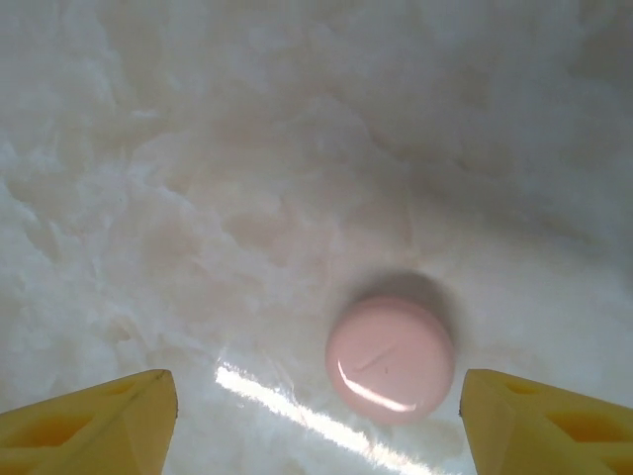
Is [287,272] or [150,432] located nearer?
[150,432]

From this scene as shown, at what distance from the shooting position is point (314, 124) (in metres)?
0.164

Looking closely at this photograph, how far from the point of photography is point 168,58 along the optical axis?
178mm

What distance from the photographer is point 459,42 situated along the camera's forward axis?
0.149 m

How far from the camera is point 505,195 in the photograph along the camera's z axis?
0.488 ft

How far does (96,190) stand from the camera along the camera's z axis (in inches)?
7.56

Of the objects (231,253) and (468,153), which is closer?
(468,153)

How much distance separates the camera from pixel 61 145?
0.195 m

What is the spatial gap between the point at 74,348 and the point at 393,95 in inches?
7.88

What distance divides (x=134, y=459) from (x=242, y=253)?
0.108 m

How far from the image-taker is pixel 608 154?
140 millimetres

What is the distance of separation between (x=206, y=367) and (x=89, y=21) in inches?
6.94

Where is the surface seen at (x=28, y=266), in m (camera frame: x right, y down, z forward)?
(-0.154, 0.013, 0.205)

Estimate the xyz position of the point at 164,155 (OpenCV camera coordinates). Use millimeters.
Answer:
(-71, -40, 182)

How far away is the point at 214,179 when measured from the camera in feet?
0.580

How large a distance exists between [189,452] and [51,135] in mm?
174

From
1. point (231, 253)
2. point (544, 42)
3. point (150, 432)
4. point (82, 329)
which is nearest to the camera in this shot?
point (150, 432)

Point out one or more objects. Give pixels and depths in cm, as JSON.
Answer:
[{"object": "case", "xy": [391, 358], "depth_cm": 14.4}]
